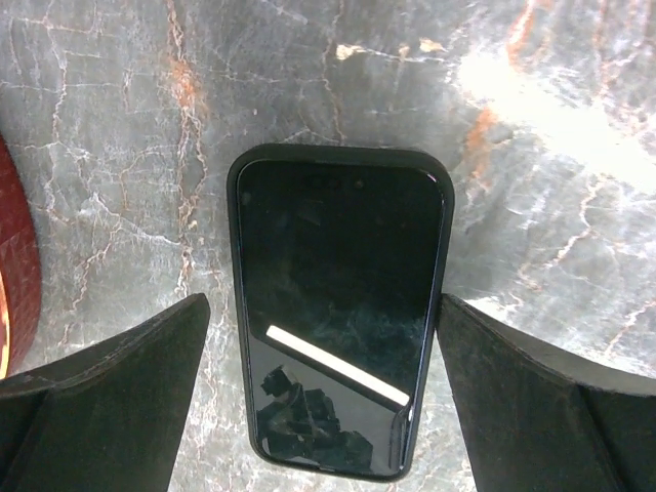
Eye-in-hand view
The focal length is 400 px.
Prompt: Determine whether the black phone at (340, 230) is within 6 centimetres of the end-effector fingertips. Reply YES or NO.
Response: YES.

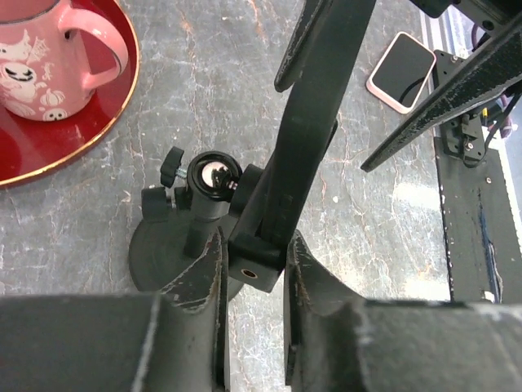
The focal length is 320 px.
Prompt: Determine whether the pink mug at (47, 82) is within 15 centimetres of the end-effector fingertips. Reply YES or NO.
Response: NO.

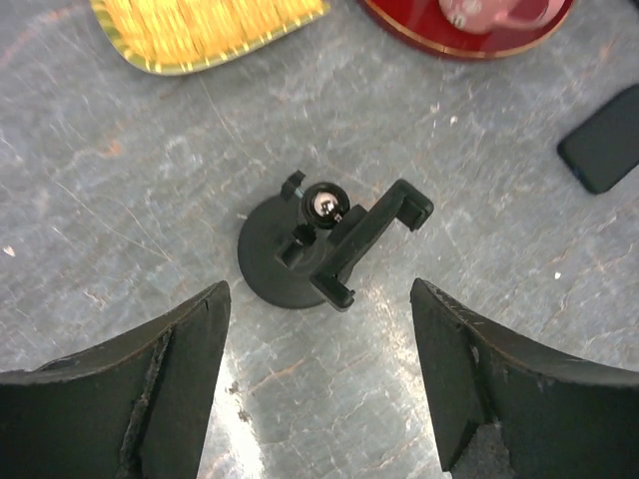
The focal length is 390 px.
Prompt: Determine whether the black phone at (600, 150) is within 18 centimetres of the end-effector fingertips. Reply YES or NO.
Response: NO.

